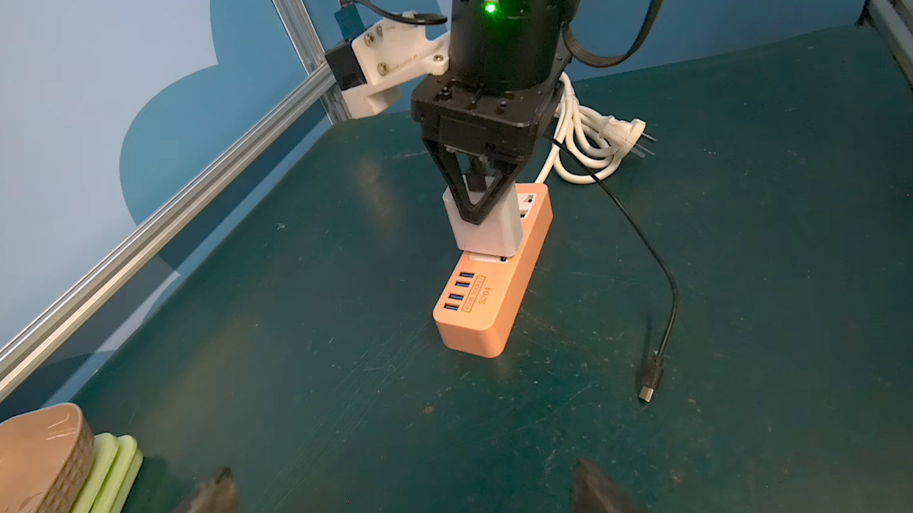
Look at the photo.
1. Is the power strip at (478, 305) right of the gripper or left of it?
Right
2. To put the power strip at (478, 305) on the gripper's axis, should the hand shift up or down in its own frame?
Down
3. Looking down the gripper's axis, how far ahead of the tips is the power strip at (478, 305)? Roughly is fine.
Approx. 0.17m
